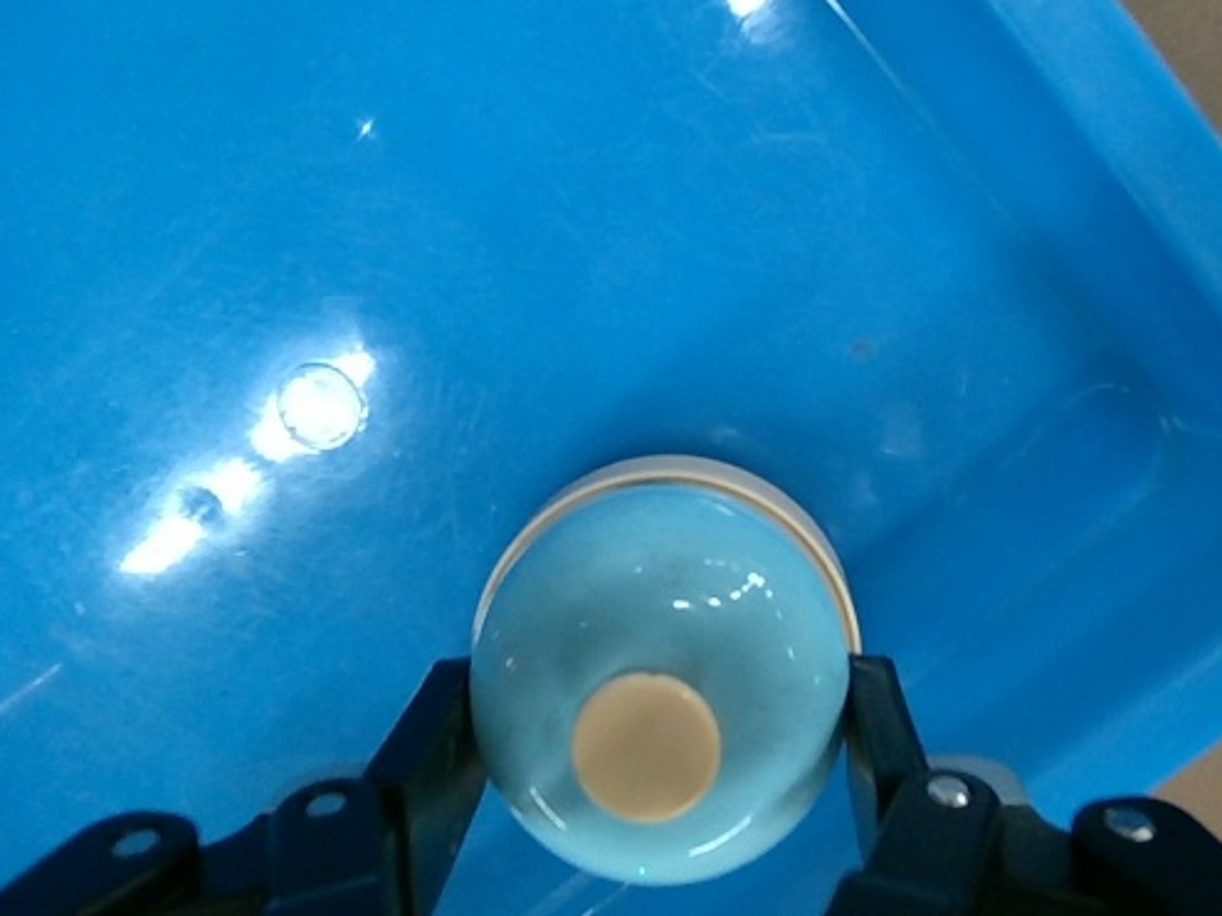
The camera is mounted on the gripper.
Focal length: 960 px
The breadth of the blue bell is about 6 centimeters.
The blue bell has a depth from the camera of 13 centimeters.
